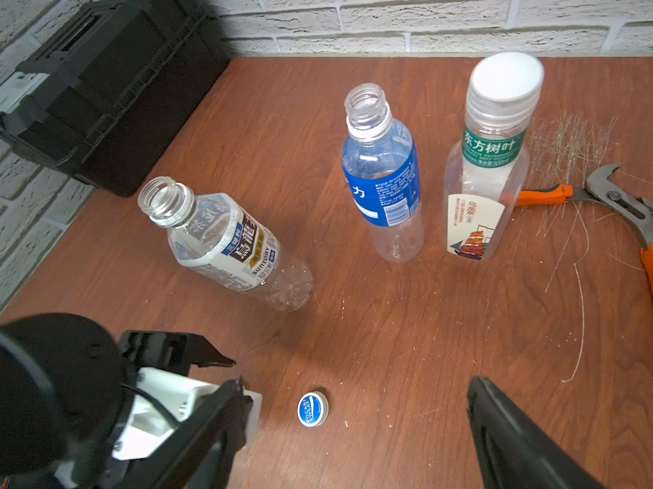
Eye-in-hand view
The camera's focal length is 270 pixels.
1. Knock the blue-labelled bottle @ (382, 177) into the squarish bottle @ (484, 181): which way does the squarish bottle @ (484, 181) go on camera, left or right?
Right.
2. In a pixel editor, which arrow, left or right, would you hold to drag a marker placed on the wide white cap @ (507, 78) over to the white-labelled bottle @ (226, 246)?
Left.
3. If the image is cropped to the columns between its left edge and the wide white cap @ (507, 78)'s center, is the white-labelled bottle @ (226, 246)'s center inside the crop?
Yes.
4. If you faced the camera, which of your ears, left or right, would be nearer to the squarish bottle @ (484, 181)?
Left.
